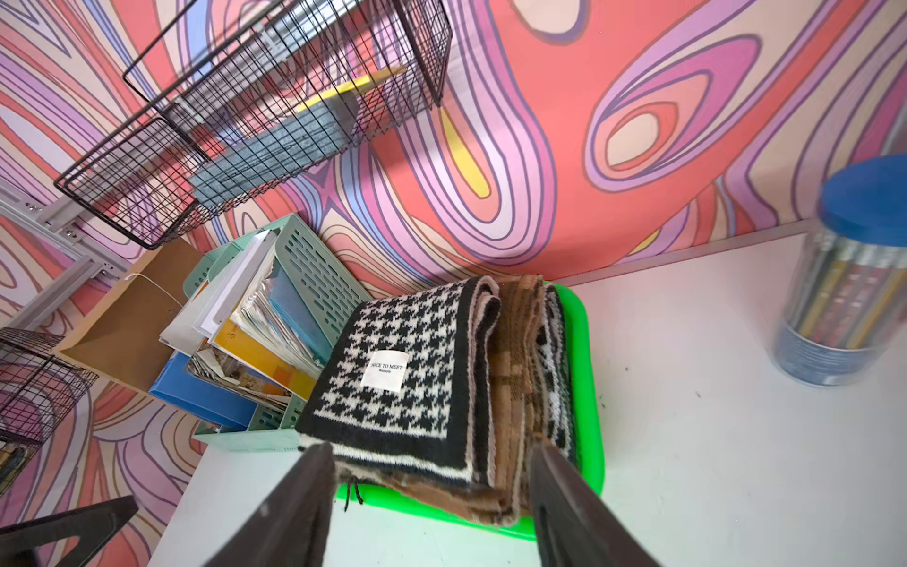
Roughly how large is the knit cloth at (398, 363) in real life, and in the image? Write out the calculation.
True size: about 17.9 cm
Endpoints: (395, 472), (400, 296)
Apparent size = sqrt((400 - 395)^2 + (472 - 296)^2) = 176 px
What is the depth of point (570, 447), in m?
0.296
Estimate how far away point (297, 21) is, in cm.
29.9
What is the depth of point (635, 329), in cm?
42.6
